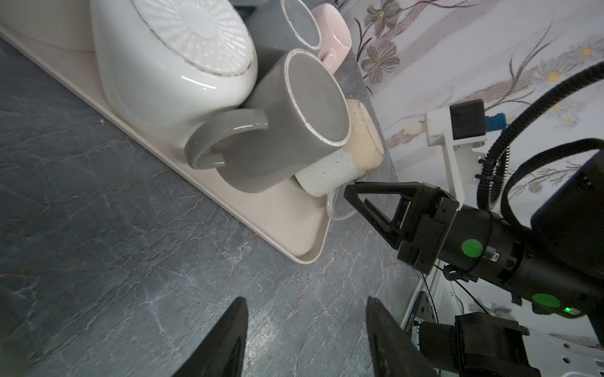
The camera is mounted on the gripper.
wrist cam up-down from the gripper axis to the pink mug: Up by 127 millimetres.
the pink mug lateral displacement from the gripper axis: Right by 31 millimetres.
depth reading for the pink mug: 233 millimetres.
